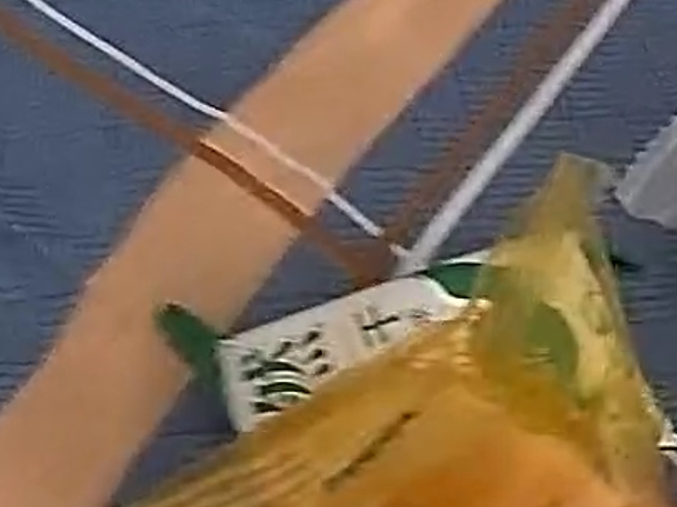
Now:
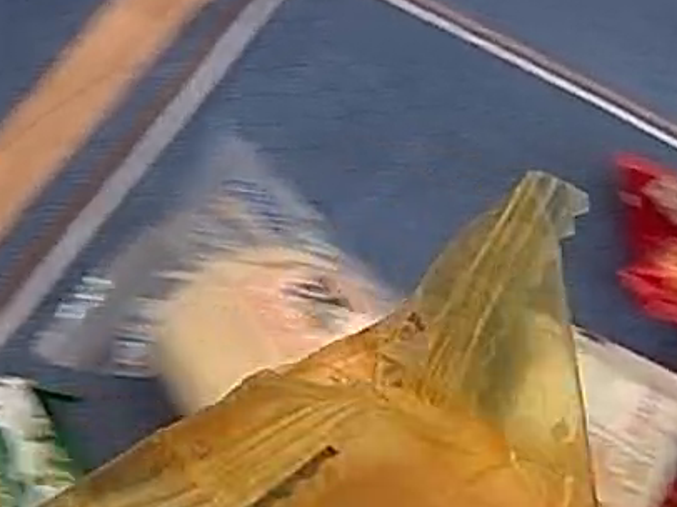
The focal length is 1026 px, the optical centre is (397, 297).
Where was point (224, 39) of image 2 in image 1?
out of view
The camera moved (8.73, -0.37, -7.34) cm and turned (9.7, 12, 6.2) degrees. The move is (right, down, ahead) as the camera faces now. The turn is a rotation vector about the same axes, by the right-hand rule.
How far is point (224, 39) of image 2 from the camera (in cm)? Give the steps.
Same point in image 1: out of view, so can't triangulate
Estimated depth ~ 34.8 cm
